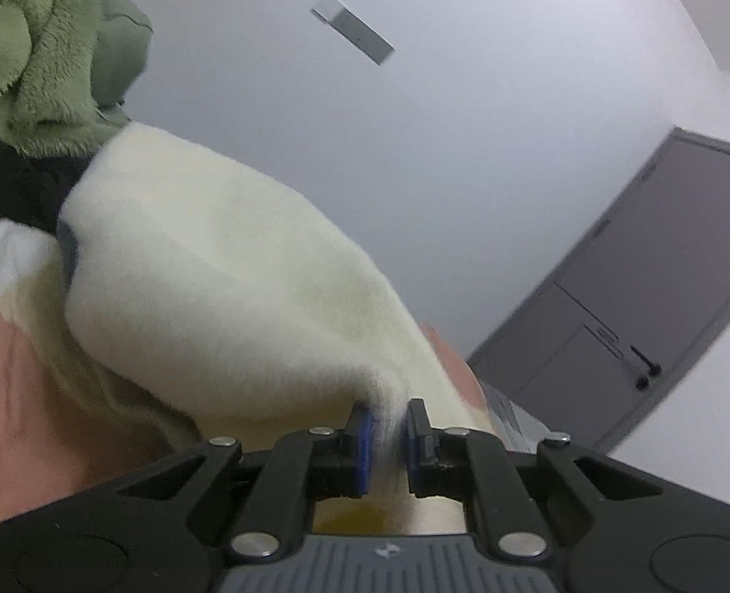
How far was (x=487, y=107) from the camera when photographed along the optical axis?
168.4 centimetres

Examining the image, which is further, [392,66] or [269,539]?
[392,66]

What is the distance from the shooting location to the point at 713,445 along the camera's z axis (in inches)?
38.93

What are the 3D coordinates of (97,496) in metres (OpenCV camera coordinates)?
(-0.051, 0.037, 0.068)

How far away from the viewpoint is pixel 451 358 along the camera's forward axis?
3.097 feet

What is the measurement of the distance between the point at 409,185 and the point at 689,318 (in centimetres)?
119.9

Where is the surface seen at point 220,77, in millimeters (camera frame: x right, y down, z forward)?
(-552, -819, 1494)

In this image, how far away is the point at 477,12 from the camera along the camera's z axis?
4.955ft

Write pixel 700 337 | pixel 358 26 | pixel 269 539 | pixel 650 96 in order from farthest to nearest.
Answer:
pixel 650 96 → pixel 358 26 → pixel 700 337 → pixel 269 539

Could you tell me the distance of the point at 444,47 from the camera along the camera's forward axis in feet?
5.13

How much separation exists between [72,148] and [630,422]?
1620 mm

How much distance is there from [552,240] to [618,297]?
1.506 feet

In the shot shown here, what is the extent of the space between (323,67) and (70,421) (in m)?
1.59

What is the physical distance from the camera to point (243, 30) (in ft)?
4.70

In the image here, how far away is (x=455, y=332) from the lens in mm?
2088

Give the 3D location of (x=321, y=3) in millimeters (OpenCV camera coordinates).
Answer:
(-180, -1099, 1432)

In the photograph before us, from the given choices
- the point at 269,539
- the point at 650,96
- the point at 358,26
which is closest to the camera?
the point at 269,539

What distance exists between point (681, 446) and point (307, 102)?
1.76 metres

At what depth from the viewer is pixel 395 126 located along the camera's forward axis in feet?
5.50

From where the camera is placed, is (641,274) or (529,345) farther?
(529,345)

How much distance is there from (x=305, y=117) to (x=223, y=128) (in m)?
0.32

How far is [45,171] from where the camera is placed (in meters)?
0.40

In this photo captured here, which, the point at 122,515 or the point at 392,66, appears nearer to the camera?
the point at 122,515
